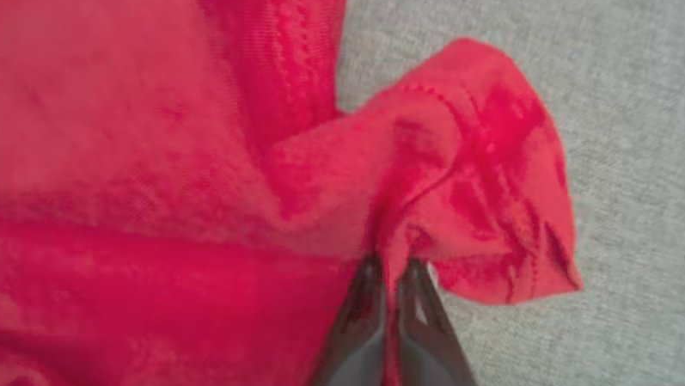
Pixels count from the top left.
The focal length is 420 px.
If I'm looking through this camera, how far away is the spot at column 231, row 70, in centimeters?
Roughly 10.0 cm from the viewpoint.

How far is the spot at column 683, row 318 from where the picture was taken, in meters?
It's about 0.095 m away.

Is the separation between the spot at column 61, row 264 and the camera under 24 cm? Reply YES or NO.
YES

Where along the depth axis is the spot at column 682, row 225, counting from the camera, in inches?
I'd estimate 3.9 in.

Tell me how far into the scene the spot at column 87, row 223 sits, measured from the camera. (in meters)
0.098 m, roughly.

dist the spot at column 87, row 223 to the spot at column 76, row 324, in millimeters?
roughly 22 mm

